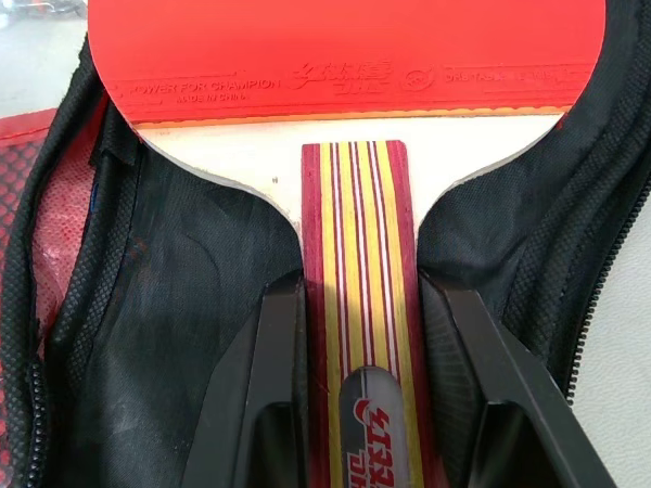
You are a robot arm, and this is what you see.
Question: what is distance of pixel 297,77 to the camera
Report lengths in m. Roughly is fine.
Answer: Roughly 0.11 metres.

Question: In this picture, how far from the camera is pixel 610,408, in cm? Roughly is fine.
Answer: Roughly 11 centimetres.

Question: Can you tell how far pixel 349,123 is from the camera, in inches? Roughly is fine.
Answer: Roughly 4 inches.

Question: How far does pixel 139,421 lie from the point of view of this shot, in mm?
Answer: Roughly 98 millimetres.

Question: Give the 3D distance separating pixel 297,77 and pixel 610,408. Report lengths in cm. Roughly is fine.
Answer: Roughly 11 centimetres.

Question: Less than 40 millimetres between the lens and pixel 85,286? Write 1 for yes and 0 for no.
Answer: 0

